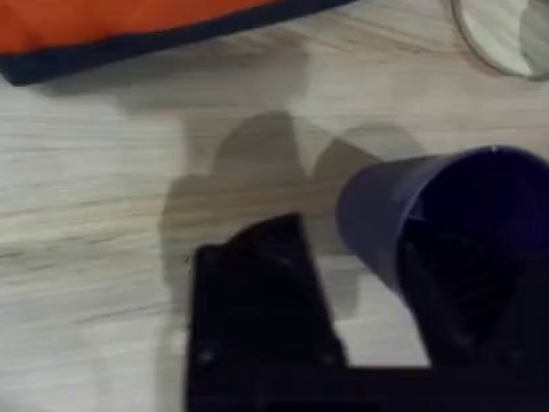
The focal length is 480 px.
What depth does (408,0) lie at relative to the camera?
28.3 centimetres

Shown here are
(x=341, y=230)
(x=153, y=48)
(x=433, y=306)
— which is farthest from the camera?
(x=341, y=230)

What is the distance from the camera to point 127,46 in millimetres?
223

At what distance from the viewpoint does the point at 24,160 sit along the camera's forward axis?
236 mm

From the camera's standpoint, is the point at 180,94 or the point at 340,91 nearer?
the point at 180,94

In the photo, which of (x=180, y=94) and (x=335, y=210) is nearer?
(x=180, y=94)

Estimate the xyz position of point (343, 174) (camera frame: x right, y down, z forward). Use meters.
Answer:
(0.039, -0.018, 0.282)

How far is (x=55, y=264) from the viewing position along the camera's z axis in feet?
0.801

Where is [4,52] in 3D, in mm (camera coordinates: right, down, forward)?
(-114, -65, 196)

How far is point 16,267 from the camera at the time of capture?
0.239m

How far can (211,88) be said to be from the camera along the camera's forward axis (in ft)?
0.845

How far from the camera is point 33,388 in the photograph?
0.809ft

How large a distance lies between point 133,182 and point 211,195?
0.042m

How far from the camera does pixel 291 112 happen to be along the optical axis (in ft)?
0.888

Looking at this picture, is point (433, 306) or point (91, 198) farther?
point (91, 198)

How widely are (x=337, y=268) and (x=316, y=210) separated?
37 millimetres

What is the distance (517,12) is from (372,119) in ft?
0.343

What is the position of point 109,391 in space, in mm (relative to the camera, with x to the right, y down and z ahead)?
(-89, 100, 257)

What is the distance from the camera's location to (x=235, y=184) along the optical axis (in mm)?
266

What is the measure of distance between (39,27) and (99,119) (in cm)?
6.2

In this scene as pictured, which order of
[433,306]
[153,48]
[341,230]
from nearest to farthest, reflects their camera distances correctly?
[433,306] → [153,48] → [341,230]

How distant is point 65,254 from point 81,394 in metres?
0.076

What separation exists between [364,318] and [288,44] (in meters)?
0.163
